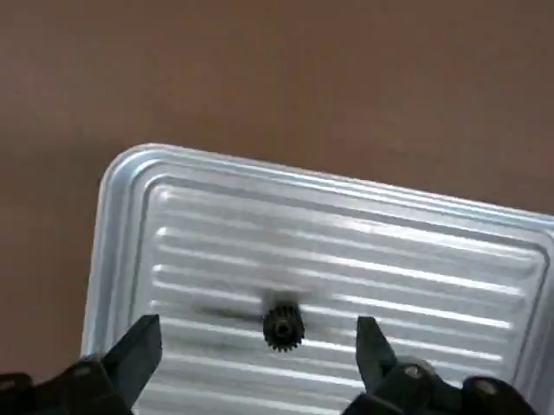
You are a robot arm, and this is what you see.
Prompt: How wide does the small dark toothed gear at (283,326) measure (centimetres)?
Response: 2.1 centimetres

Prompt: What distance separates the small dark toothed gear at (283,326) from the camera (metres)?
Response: 0.176 metres

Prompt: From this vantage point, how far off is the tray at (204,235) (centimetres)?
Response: 17.7 centimetres

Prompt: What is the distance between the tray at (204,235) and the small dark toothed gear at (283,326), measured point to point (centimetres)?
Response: 6.3 centimetres

